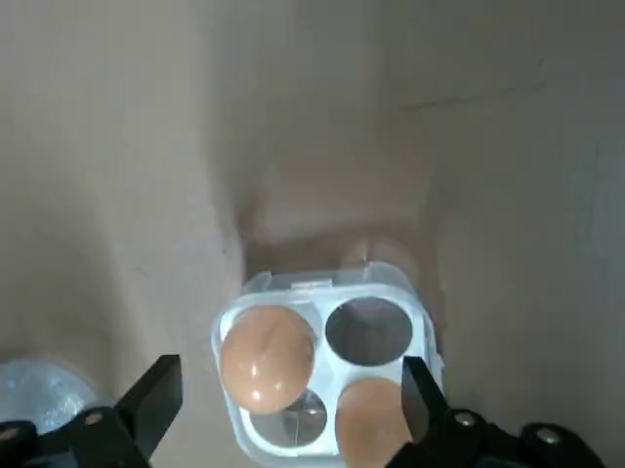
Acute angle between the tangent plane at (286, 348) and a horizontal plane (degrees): 64 degrees
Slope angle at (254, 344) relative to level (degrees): 65 degrees
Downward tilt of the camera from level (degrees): 72 degrees
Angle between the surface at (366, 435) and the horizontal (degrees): 39 degrees
